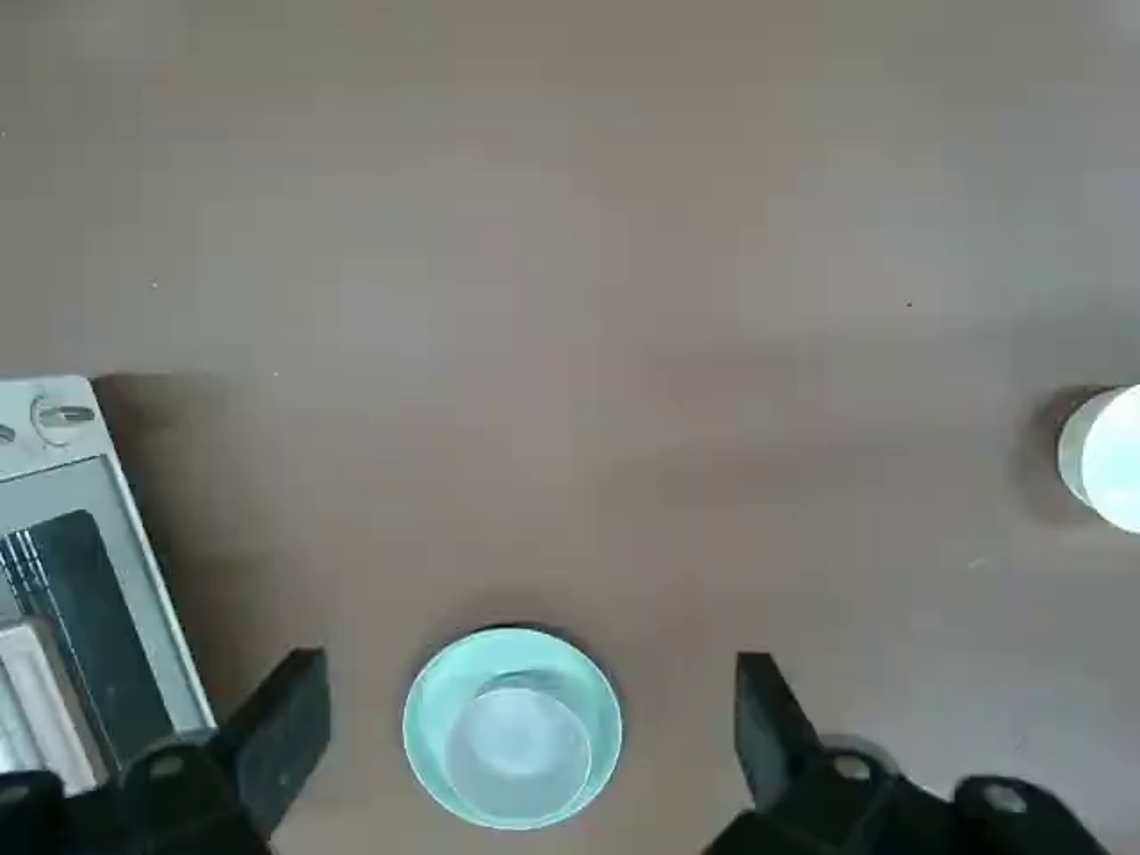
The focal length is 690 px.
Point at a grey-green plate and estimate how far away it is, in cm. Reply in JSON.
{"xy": [467, 670], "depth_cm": 58.8}
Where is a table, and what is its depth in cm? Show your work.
Location: (570, 234)
Endpoints: (118, 427), (1048, 427)
Span in pixels = 1048 − 118 = 930 px
True span ≈ 76.7 cm
Depth = focal length × true span ÷ span in pixels = 690 × 76.7 ÷ 930 = 56.9 cm
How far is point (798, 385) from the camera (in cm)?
55.8
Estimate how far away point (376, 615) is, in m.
0.591
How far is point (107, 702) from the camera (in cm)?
44.3
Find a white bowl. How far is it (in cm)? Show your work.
Location: (1108, 458)
Endpoints: (1098, 394), (1098, 513)
Span in pixels = 513 − 394 = 119 px
True span ≈ 9.3 cm
Depth = focal length × true span ÷ span in pixels = 690 × 9.3 ÷ 119 = 53.9 cm
